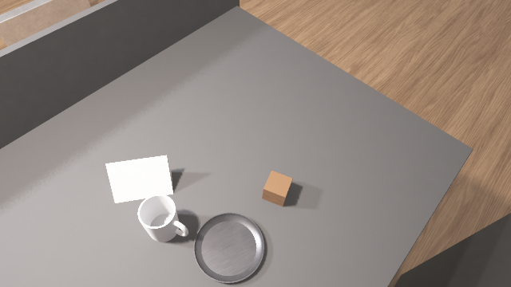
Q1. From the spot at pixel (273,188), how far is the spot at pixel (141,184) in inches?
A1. 11.9 inches

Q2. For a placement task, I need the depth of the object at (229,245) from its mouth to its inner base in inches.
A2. 0.4 inches

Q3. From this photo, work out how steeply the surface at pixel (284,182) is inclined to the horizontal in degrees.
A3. 0 deg

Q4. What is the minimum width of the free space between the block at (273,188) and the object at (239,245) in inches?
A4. 2.5 inches

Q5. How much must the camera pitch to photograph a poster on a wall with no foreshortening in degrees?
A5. 56 deg

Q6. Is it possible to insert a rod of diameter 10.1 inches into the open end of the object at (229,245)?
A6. No

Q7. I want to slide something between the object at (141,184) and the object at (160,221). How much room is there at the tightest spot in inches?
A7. 1.8 inches

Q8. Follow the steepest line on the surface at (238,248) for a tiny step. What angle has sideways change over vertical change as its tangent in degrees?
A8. 90 deg

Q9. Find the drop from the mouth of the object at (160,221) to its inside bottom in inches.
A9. 3.6 inches

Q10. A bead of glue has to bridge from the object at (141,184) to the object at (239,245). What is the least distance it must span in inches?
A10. 4.4 inches

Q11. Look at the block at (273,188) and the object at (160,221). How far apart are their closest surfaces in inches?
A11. 7.4 inches

